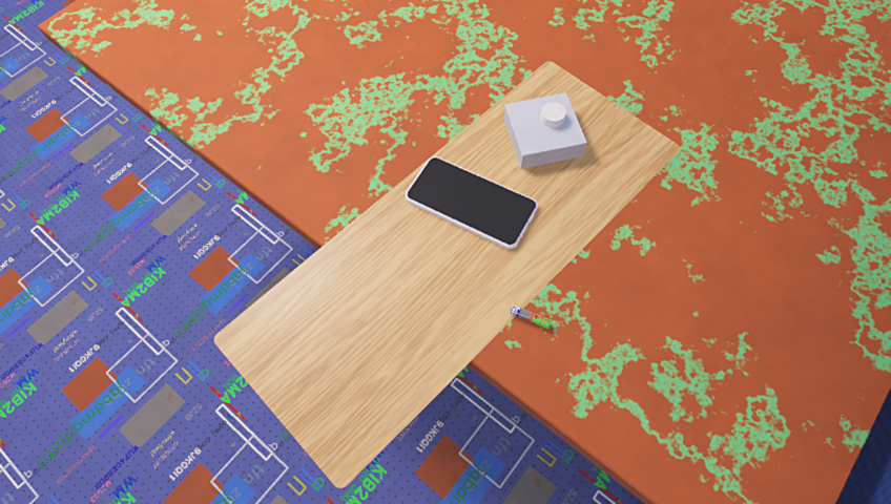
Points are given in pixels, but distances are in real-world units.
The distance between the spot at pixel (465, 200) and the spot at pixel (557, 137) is 0.137 m.
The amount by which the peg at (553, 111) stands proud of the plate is 0.013 m.
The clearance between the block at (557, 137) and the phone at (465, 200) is 0.037 m.
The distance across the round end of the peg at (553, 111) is 0.030 m.
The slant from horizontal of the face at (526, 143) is 0°.
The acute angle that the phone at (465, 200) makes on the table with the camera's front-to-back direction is 57°.
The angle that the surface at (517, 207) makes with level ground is 0°.
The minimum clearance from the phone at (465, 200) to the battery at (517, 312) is 0.071 m.
